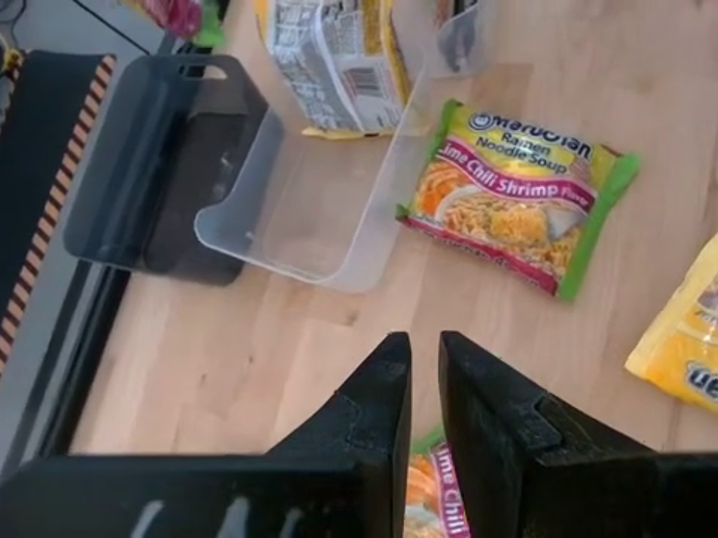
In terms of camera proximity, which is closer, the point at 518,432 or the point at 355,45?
the point at 518,432

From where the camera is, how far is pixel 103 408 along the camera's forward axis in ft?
1.539

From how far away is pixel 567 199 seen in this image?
1.084 ft

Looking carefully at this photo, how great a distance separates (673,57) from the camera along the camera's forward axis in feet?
1.162

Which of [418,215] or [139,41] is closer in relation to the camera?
[418,215]

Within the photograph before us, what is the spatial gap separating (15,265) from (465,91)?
1972mm

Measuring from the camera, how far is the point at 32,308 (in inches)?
69.12

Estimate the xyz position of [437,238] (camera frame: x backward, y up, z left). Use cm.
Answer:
(-36.0, 2.3, -5.9)

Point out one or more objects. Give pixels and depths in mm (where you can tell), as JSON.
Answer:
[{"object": "clear tub", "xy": [293, 209]}, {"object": "lime-edged packet", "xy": [518, 198], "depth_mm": 338}]

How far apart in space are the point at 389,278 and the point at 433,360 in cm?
7.6

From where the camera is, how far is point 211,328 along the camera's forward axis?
0.447 meters

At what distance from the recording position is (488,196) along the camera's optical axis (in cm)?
34.7

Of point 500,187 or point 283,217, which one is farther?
point 283,217

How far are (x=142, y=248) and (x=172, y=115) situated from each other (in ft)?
0.449

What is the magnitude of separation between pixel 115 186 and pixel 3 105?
7.065 ft

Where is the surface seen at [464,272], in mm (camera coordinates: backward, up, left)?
(-373, -3, -82)

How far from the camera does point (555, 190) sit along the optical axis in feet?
1.088

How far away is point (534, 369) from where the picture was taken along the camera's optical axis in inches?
13.24
